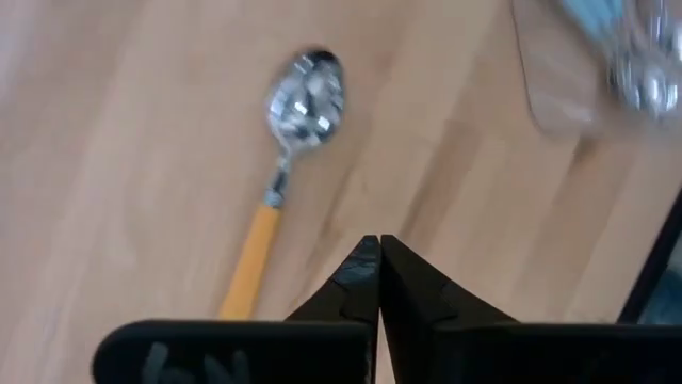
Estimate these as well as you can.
Q1. Camera distance of the silver bowl at (288, 149) (cm)?
A1. 20.8

Q2. If I drew a straight line from pixel (29, 201) to the silver bowl at (288, 149), how long would it be (cm)?
A2. 14.6

Q3. Compare pixel (91, 40) with pixel (563, 28): which one is closer to the camera?
A3. pixel (91, 40)

